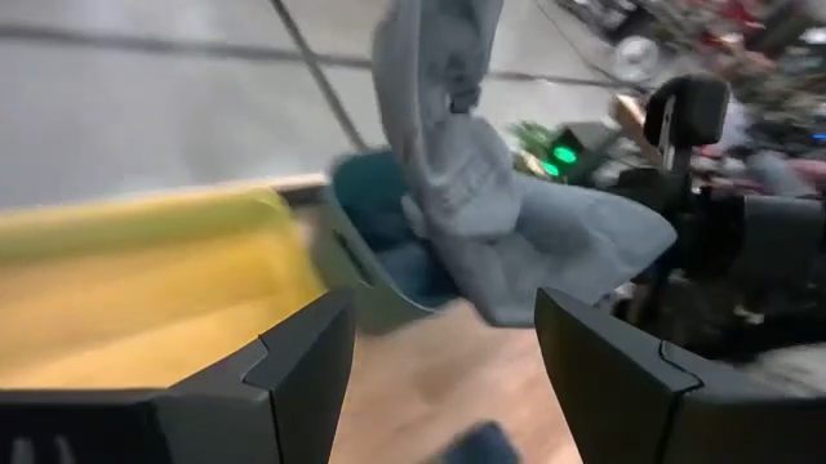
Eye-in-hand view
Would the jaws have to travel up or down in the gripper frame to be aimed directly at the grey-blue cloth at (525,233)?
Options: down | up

down

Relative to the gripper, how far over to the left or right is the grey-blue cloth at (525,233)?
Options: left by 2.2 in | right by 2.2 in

right by 2.2 in

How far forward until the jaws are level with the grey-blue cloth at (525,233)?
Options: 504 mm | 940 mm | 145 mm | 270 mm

145 mm

